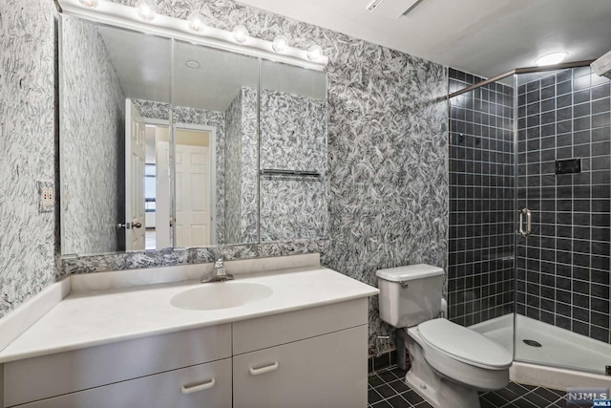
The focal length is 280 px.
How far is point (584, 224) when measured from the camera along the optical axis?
7.22 feet

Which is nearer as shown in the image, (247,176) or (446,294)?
(247,176)

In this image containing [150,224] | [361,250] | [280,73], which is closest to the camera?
[150,224]

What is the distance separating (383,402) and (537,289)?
1831 mm

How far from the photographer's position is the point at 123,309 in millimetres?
1009

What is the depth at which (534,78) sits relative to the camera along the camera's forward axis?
7.64 ft

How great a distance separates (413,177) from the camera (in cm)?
205

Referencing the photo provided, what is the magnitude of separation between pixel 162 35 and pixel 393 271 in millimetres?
1819

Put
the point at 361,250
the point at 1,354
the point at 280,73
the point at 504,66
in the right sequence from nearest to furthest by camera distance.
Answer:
the point at 1,354 < the point at 280,73 < the point at 361,250 < the point at 504,66

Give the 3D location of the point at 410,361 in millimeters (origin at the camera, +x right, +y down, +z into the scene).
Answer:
(698, 1043, 1869)

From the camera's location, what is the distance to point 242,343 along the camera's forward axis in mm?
966

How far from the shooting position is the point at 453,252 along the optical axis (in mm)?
2240

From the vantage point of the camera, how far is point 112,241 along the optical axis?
1259mm

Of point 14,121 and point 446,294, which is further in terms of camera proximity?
point 446,294

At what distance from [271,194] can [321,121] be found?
527 mm

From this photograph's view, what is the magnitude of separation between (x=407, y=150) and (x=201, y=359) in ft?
5.81

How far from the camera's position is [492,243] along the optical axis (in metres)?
2.33

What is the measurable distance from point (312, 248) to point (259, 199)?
0.45m

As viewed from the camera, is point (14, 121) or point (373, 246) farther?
point (373, 246)

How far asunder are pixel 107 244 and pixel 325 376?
1.09m

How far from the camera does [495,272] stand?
92.9 inches

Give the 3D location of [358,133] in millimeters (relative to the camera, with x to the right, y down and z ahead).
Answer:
(344, -458, 1831)

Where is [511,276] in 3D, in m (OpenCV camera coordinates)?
(1.63, 0.57, 2.24)
